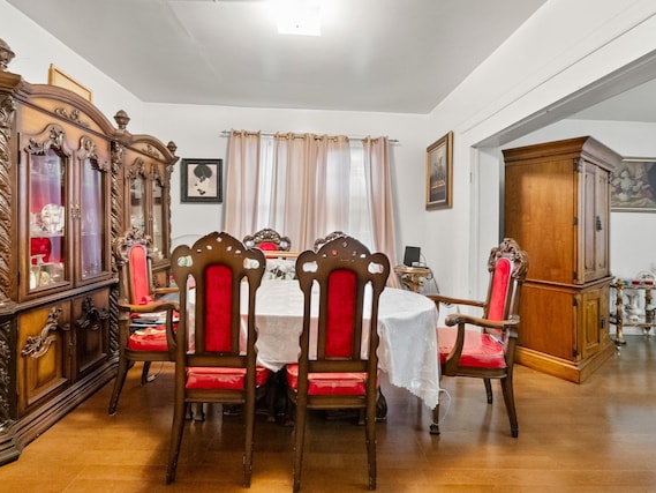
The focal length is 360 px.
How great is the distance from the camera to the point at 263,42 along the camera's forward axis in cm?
287

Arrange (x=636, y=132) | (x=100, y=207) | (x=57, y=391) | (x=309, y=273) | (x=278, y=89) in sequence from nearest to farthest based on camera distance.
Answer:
(x=309, y=273), (x=57, y=391), (x=100, y=207), (x=278, y=89), (x=636, y=132)

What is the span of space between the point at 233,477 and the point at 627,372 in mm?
3480

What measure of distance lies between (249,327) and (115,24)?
255 cm

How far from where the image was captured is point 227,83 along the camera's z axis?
3.69 metres

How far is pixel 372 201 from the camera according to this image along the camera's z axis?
4.42 meters

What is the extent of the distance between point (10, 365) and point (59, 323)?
1.37 feet

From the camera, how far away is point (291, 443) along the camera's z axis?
2071mm

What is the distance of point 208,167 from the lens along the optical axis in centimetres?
434

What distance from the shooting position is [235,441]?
2.09 metres

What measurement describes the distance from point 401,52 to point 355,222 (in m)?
1.99

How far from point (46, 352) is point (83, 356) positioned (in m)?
0.42

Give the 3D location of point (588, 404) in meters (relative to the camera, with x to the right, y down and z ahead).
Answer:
(1.88, 1.14, 2.61)

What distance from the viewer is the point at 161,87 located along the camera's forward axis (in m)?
3.82

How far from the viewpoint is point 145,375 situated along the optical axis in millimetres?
2830

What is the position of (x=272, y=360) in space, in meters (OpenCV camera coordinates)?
(-0.29, 0.60, 1.90)

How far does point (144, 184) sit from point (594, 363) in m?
4.53

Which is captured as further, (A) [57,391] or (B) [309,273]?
(A) [57,391]

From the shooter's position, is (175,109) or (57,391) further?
(175,109)

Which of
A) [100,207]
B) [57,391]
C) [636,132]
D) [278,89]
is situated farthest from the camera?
[636,132]

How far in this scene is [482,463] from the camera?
1.91 meters

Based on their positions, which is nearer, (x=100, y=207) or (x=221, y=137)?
(x=100, y=207)

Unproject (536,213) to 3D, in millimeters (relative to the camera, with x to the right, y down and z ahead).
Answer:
(1918, -308, 3329)
